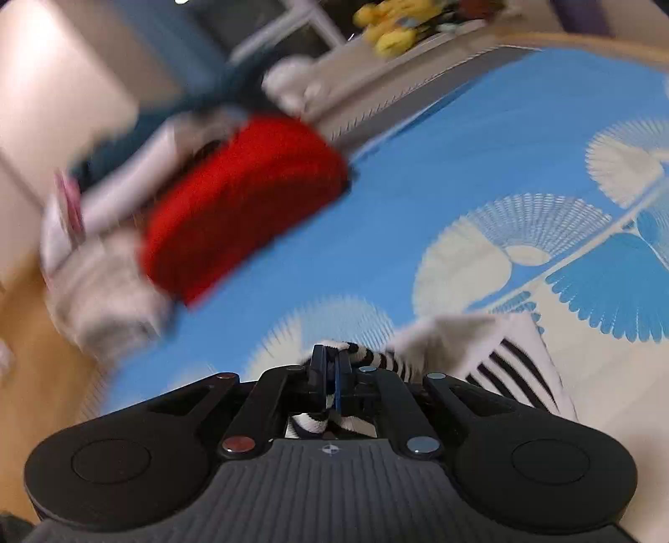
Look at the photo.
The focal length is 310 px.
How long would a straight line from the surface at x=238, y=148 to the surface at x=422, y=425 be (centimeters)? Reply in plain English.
The straight-line distance between the surface at x=238, y=148 and the surface at x=422, y=425 is 77.1 centimeters.
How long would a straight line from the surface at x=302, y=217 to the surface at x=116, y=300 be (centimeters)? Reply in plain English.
The straight-line distance between the surface at x=302, y=217 and the surface at x=116, y=300 is 64.7 centimeters.
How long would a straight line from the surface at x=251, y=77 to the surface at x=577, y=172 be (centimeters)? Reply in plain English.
The straight-line distance between the surface at x=251, y=77 and the surface at x=577, y=172 is 76.1 centimeters.
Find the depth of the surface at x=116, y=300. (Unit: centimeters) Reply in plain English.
The distance between the lens and the surface at x=116, y=300 is 80.6 centimeters.
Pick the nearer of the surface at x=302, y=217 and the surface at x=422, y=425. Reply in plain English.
Out of the surface at x=302, y=217 and the surface at x=422, y=425, closest to the camera is the surface at x=422, y=425.
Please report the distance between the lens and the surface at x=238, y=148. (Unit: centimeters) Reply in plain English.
Along the camera's viewing axis, the surface at x=238, y=148 is 69.6 centimeters out.
